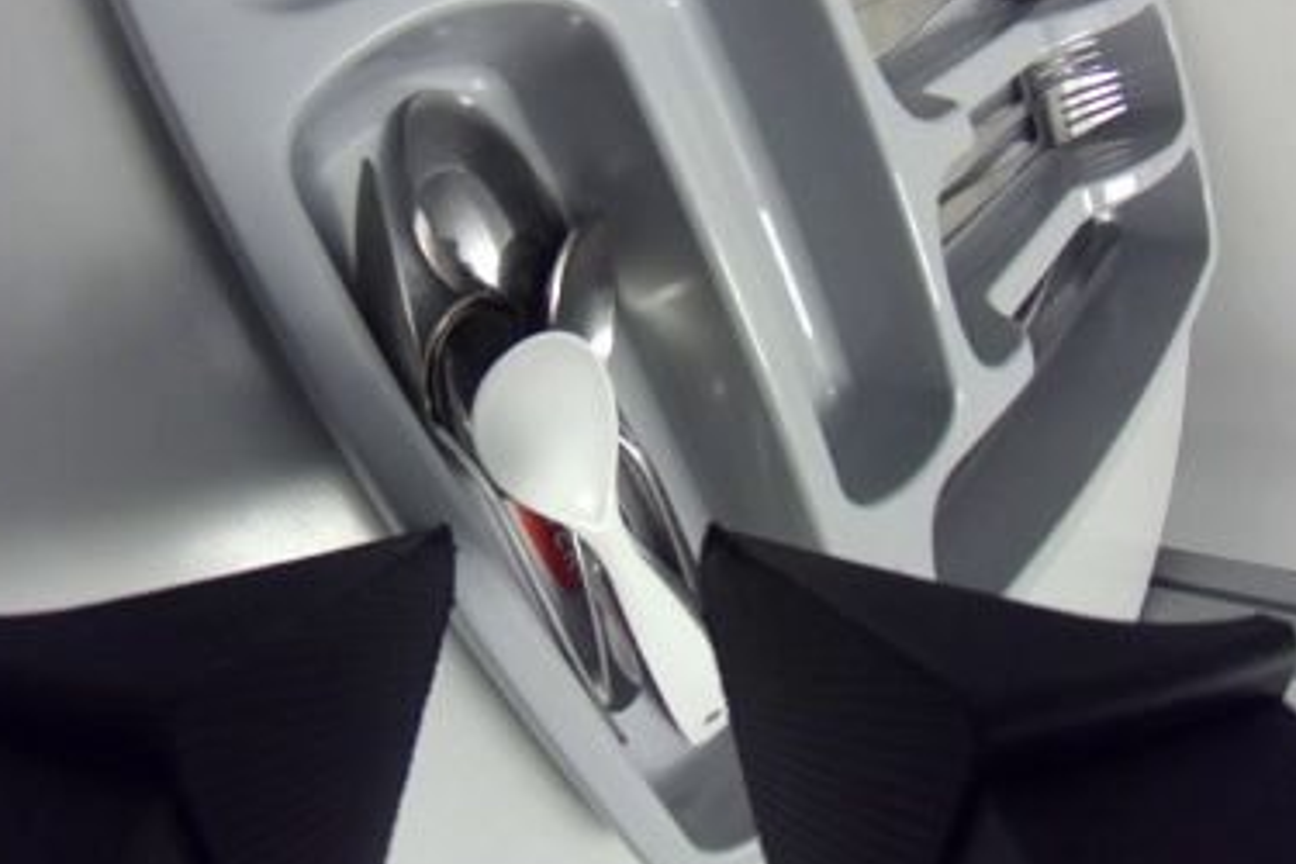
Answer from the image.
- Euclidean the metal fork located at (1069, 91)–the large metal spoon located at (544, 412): 278 mm.
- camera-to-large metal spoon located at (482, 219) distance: 141 mm.
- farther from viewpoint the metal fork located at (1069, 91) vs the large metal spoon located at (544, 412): The metal fork.
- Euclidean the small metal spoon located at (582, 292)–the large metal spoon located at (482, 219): 23 mm.
